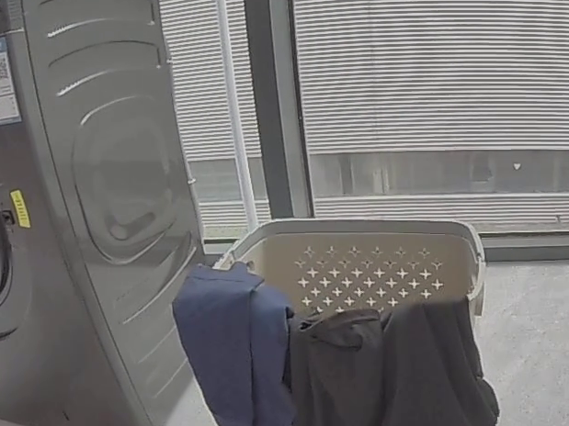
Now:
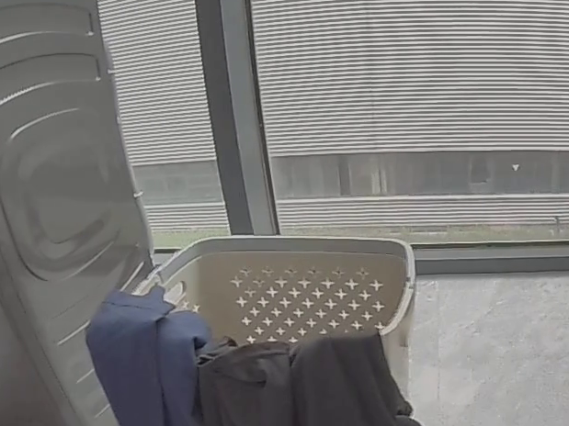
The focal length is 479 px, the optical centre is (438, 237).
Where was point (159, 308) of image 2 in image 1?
[249, 280]
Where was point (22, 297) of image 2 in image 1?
[92, 277]
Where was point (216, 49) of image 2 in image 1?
[263, 42]
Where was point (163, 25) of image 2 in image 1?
[204, 19]
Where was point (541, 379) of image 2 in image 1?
out of view
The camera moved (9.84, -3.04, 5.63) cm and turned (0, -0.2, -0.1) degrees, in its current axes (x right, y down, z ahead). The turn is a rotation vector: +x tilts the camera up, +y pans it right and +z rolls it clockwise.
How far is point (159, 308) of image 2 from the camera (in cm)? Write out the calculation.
Match in image 1: (249, 280)
Lens distortion: too large to triangulate
Depth by eye ≈ 51.9 cm
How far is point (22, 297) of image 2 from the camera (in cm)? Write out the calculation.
Match in image 1: (92, 277)
Lens distortion: too large to triangulate
Depth by eye ≈ 56.7 cm
